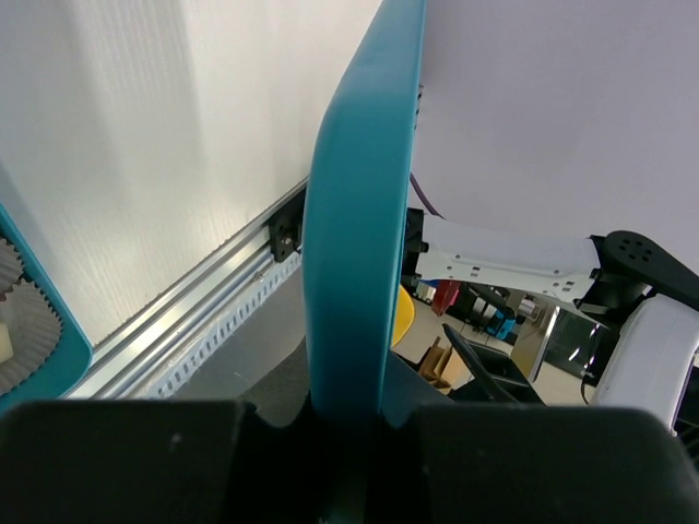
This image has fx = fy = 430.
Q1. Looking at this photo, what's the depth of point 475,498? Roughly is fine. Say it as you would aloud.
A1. Three centimetres.

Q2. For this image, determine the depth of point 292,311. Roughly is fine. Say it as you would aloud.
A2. Sixty-three centimetres.

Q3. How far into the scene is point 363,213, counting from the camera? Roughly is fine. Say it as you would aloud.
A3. Six centimetres.

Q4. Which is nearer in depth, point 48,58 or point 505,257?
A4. Point 48,58.

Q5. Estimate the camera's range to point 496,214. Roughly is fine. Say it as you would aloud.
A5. Eighty centimetres.

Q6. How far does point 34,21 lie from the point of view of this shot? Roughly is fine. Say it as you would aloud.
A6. Twenty centimetres.

